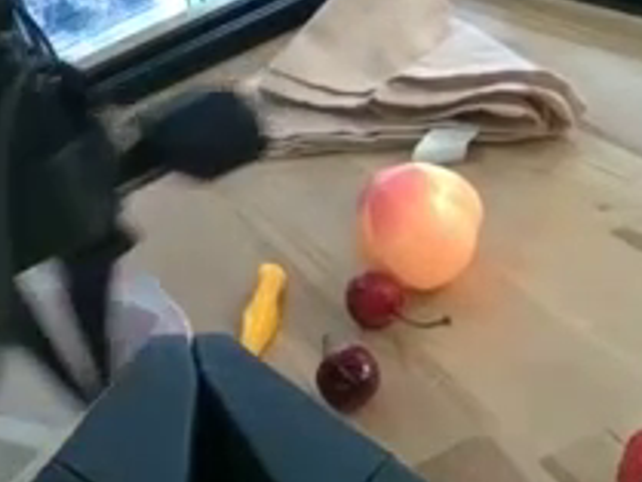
Operator: Estimate how far point (397, 247) lies from point (284, 471) in the physical scene. Give it in cm.
Robot: 33.6 centimeters
Operator: Distance of point (342, 357) from the lens? Give it in cm.
Robot: 37.3 centimeters
Operator: Point (499, 142) and point (413, 13): how much farther off is the second one? Give it in cm.
Robot: 13.8 centimeters
Operator: Which one's nearer, point (397, 247) or point (539, 130)?
Robot: point (397, 247)
Operator: Any idea how far point (324, 385) is from point (499, 142)? Give it in cm.
Robot: 18.7 centimeters
Operator: What's the range from the camera to point (324, 385)? Give it in cm.
Robot: 37.6 centimeters
Operator: distance from camera to point (284, 471)? Give it in cm.
Robot: 7.5 centimeters
